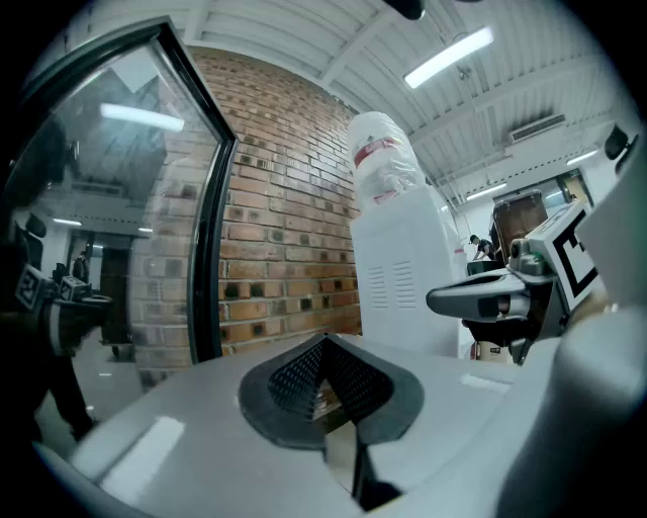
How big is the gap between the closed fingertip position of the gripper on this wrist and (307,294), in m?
0.44

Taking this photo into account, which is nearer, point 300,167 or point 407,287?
point 407,287

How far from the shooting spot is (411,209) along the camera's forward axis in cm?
33.5

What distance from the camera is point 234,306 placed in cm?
39.1

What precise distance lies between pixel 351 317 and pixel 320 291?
0.19 m

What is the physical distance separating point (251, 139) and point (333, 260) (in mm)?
631

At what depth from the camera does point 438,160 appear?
226.7 cm

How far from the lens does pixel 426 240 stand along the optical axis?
1.014 ft

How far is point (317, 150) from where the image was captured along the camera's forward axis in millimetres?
730

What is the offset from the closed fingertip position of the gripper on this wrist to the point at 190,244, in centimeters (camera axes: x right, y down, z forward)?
(-24.7, -8.1, 11.5)

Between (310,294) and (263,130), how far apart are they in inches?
30.05

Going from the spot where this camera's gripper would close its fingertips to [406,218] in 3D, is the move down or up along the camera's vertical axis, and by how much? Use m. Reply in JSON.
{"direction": "up", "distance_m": 0.157}

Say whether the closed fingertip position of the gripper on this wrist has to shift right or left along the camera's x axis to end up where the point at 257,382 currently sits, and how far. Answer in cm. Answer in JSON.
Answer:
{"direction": "left", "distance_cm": 3.5}

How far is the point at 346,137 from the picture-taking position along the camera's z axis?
0.95 meters

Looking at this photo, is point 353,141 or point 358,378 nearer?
point 358,378

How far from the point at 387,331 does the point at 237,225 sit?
1.787 ft

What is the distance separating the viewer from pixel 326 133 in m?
0.81

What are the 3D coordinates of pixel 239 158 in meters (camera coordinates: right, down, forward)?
(-0.314, -0.382, 0.471)

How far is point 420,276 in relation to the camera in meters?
0.32

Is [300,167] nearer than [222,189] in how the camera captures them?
No

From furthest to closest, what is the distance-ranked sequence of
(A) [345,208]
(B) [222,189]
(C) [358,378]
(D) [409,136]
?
(D) [409,136]
(A) [345,208]
(B) [222,189]
(C) [358,378]

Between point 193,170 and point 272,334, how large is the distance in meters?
0.47

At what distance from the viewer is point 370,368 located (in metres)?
0.06

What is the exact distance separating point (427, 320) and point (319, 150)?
0.90 m

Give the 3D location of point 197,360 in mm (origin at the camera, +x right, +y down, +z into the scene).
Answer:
(-217, 177, 191)

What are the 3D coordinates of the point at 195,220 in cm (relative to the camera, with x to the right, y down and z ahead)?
(-24.3, -7.6, 23.8)

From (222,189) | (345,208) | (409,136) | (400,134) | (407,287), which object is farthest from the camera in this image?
(409,136)
